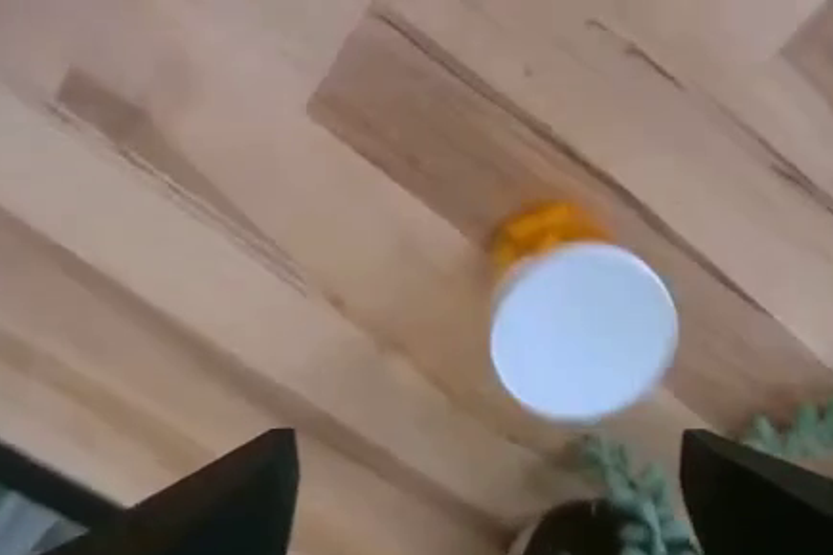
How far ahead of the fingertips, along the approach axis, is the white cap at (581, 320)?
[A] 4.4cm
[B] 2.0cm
[A]
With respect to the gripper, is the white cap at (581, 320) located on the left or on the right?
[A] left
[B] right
[B]
